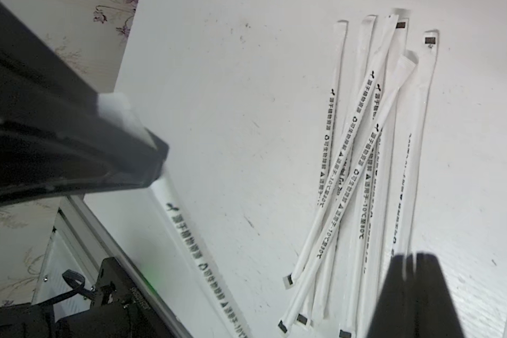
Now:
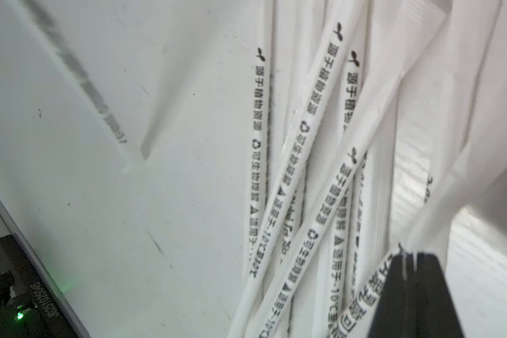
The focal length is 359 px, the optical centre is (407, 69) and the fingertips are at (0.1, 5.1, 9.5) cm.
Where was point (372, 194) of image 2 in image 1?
[385, 148]
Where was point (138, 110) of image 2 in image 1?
[251, 136]
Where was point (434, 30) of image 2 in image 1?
[411, 71]
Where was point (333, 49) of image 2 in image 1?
[370, 82]
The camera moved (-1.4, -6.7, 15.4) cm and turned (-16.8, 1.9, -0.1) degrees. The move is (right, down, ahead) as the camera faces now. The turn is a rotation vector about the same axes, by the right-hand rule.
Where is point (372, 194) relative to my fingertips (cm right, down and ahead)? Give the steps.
Same point in image 1: (385, 148)
Lens distortion: small
Corrected for the turn = (385, 148) rotated by (16.8, -1.9, 0.1) degrees = (373, 41)
Disparity in y = 41 - 194 = -153 px
Pixels from centre = 41 - 69 = -28 px
Depth = (focal length * move down - pixels from centre * move ahead) / disparity = (359 * (-6.7) - (-28) * 15.4) / (-153) = (-2405.3 - (-431.2)) / (-153) = -1974.1 / (-153) = 12.9 cm
Right of the camera ≈ -1.2 cm
Down from the camera ≈ 4.2 cm
From the fingertips = (right, down, depth) - fingertips = (-1.2, 4.2, 12.9) - (0.1, 5.1, 9.5) = (-1.3, -0.9, 3.4) cm
Would the fingertips close on that exact spot? no
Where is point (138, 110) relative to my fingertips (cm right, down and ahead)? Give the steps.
Same point in image 1: (251, 136)
Lens distortion: small
Corrected for the turn = (251, 136) rotated by (16.8, -1.9, 0.1) degrees = (238, 30)
Disparity in x = 238 - 138 = 100 px
Pixels from centre = 238 - 407 = -169 px
Depth = (focal length * move right - pixels from centre * move ahead) / disparity = (359 * (-1.4) - (-169) * 15.4) / 100 = (-502.6 - (-2602.6)) / 100 = 2100 / 100 = 21.0 cm
Right of the camera = (x - centre x) * depth / focal length = (138 - 407) * 21.0 / 359 = -15.7 cm
Down from the camera = (y - centre y) * depth / focal length = (110 - 69) * 21.0 / 359 = 2.4 cm
From the fingertips = (right, down, depth) - fingertips = (-15.7, 2.4, 21.0) - (0.1, 5.1, 9.5) = (-15.8, -2.7, 11.5) cm
Would the fingertips close on that exact spot? no
